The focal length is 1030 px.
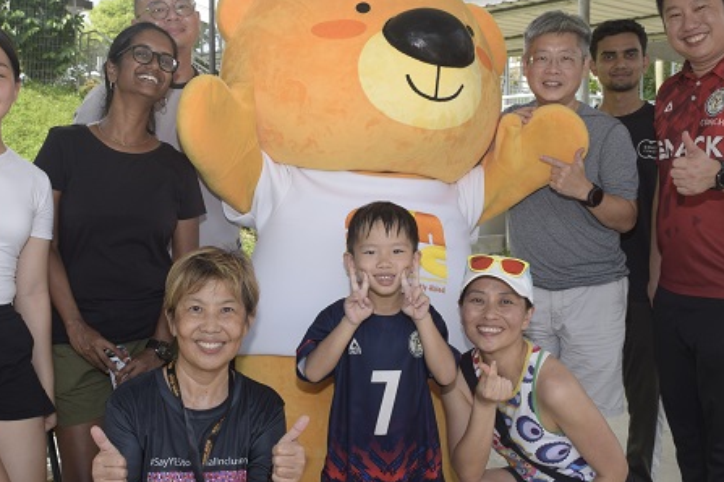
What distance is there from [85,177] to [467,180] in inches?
49.5

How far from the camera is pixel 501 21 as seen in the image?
10.3m

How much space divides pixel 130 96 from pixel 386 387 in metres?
1.16

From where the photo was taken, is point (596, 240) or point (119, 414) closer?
point (119, 414)

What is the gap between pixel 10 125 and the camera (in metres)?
13.2

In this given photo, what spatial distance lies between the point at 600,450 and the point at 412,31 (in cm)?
134

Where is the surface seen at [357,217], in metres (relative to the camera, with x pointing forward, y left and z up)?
(2.86, 0.01, 0.06)

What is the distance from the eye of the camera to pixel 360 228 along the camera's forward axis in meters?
2.84

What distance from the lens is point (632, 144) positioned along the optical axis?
378 cm

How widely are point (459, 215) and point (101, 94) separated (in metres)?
1.28

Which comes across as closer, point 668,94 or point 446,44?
point 446,44

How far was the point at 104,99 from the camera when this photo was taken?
337 centimetres

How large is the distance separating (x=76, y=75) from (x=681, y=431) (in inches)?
523

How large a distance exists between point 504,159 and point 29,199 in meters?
1.62

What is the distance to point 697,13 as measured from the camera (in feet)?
11.8

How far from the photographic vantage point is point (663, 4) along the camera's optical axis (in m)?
3.70

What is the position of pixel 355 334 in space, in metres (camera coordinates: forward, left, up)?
(2.90, 0.02, -0.26)

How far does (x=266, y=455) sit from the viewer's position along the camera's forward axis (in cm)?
250

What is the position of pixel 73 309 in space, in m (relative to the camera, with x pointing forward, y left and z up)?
(3.01, 0.86, -0.20)

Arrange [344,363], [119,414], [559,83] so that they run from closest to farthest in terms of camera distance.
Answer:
[119,414] → [344,363] → [559,83]

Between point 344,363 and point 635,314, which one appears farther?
point 635,314

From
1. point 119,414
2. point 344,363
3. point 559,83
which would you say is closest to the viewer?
point 119,414

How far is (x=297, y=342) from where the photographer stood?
3133 mm
